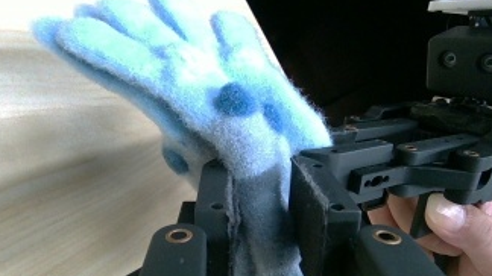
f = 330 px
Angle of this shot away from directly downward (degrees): 62
